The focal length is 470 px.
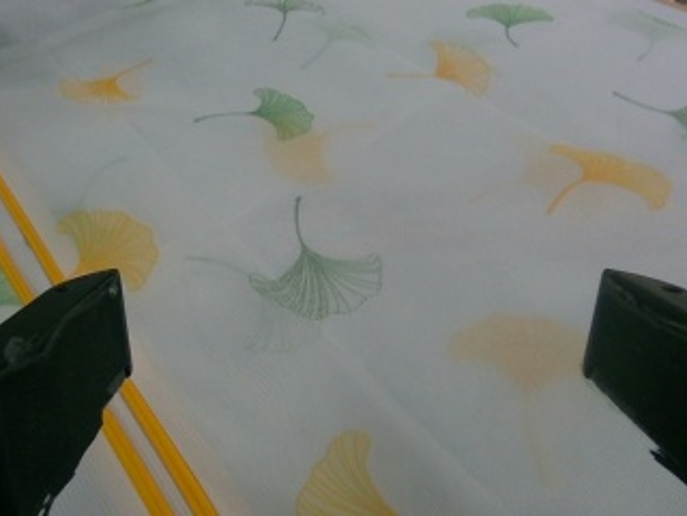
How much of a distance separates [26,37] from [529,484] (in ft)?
1.240

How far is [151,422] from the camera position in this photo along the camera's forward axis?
0.516 feet

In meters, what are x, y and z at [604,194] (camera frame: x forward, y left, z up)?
(0.228, -0.123, 0.030)

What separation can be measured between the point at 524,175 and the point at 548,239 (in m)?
0.041

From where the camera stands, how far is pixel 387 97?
0.886 ft

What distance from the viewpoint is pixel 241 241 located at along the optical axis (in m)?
0.205

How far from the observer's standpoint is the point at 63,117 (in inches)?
9.88

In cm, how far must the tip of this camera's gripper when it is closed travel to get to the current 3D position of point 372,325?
7.2

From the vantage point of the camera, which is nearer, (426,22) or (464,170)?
(464,170)

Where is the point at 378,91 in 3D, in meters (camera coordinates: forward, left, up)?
(0.274, -0.020, 0.097)

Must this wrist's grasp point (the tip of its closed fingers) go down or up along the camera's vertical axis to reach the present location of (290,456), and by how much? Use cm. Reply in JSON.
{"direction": "down", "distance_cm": 5.9}

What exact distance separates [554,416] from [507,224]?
0.086m

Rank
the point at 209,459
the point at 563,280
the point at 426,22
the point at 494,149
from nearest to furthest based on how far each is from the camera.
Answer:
the point at 209,459 < the point at 563,280 < the point at 494,149 < the point at 426,22

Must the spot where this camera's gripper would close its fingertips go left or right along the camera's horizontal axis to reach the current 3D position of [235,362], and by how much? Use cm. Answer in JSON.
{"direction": "left", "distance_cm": 4.2}

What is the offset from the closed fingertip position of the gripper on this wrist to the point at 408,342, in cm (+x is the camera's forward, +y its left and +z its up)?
(6.5, -2.3, -2.5)

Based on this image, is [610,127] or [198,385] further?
[610,127]

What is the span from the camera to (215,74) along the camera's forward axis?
0.921 ft

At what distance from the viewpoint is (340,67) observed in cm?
28.8

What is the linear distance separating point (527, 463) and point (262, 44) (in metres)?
0.278

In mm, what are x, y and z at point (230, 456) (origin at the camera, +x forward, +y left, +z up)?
(152, 37, -66)

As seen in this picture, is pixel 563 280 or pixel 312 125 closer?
pixel 563 280

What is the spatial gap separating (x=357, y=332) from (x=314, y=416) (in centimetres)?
3.6

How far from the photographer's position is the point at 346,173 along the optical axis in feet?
0.761

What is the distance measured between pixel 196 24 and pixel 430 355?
0.276 metres

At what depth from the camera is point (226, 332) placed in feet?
0.586

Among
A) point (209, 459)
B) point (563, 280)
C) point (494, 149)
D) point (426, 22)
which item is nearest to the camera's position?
point (209, 459)

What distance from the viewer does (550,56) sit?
0.301m
